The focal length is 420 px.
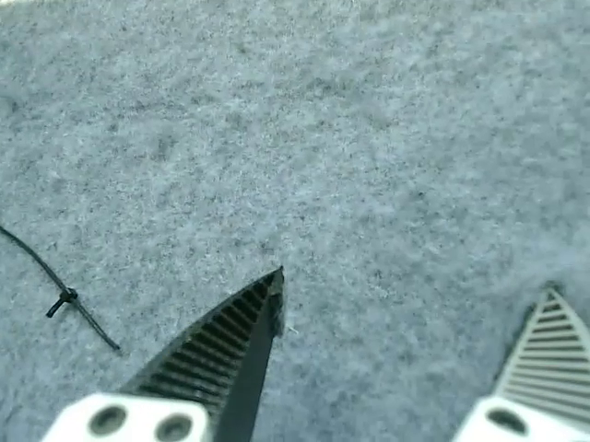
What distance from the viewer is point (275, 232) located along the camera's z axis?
0.510 feet

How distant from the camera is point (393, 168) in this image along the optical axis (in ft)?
0.487

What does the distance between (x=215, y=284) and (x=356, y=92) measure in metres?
0.092

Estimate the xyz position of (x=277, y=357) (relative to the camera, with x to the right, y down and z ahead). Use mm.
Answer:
(-6, 47, 143)

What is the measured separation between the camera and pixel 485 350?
4.92 inches

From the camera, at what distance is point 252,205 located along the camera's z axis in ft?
0.530

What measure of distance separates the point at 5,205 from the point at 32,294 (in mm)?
51

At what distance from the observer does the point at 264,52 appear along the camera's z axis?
0.180 meters

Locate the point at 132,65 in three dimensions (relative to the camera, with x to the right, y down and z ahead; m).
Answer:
(-0.078, -0.075, 0.201)

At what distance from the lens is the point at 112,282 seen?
171 millimetres

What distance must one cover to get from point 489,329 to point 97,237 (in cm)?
15.6

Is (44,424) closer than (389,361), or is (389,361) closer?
(389,361)

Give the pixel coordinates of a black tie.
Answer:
(64,300)

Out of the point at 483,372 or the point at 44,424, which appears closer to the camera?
the point at 483,372

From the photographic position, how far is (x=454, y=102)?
149 millimetres

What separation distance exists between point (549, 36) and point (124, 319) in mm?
188

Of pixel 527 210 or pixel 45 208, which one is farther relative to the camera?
pixel 45 208

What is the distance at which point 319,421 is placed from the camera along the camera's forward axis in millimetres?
133
